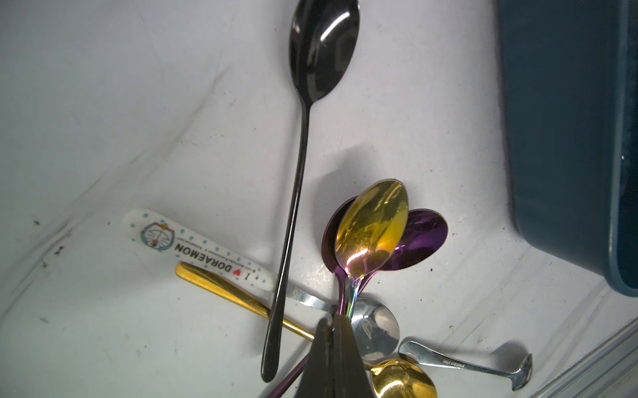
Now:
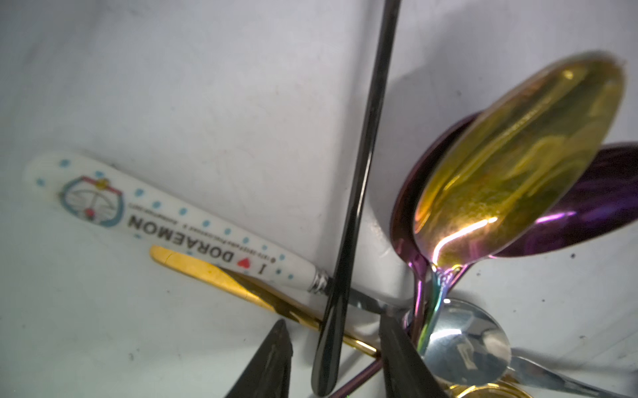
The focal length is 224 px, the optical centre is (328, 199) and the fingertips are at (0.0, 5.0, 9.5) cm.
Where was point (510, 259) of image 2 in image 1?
[394, 271]
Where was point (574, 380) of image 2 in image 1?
[448, 357]
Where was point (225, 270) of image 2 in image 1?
[223, 280]
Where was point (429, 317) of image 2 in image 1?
[348, 311]
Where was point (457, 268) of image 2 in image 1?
[362, 277]
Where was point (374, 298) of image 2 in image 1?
[318, 299]
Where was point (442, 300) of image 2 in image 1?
[355, 299]
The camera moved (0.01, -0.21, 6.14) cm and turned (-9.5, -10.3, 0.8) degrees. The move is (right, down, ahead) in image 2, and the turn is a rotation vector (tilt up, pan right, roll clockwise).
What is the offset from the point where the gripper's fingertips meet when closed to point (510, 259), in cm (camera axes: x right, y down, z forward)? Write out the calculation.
Same point in image 1: (394, 271)
Lens distortion: small
With the camera's turn undone = (394, 271) rotated by (9.5, 10.3, -0.8) degrees = (438, 234)
Disparity in x = 438 - 510 = -72 px
Pixels from centre = 438 - 328 = 110 px
Depth = (focal length · move right - pixels from centre · move ahead) / disparity = (224 · 0.01 - 110 · 6.14) / (-72) = (2.24 - 675.4) / (-72) = -673.16 / (-72) = 9.3 cm
Right of the camera ≈ 7.6 cm
Down from the camera ≈ 2.3 cm
From the fingertips = (right, down, depth) - fingertips = (7.6, 2.3, 9.3) - (0.0, 5.0, 9.5) = (7.6, -2.7, -0.2) cm
Is that point where the fingertips would close? no
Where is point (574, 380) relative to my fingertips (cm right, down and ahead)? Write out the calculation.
Same point in image 1: (448, 357)
Lens distortion: small
With the camera's turn undone = (448, 357) rotated by (9.5, 10.3, -0.8) degrees = (492, 319)
Disparity in x = 492 - 574 = -82 px
Pixels from centre = 492 - 328 = 164 px
Depth = (focal length · move right - pixels from centre · move ahead) / disparity = (224 · 0.01 - 164 · 6.14) / (-82) = (2.24 - 1006.96) / (-82) = -1004.72 / (-82) = 12.3 cm
Right of the camera ≈ 13.6 cm
Down from the camera ≈ 9.4 cm
From the fingertips = (right, down, depth) - fingertips = (13.6, 9.4, 12.3) - (0.0, 5.0, 9.5) = (13.6, 4.4, 2.8) cm
Is that point where the fingertips would close? no
